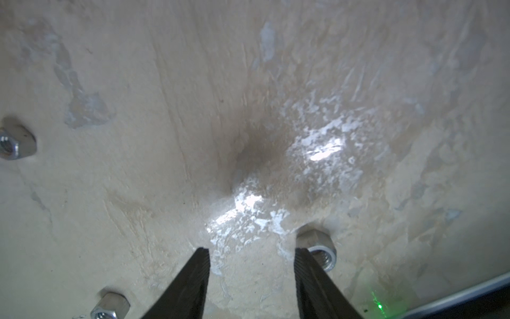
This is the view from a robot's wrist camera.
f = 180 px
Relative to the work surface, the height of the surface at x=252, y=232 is 0 mm.
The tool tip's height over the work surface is 31 mm.
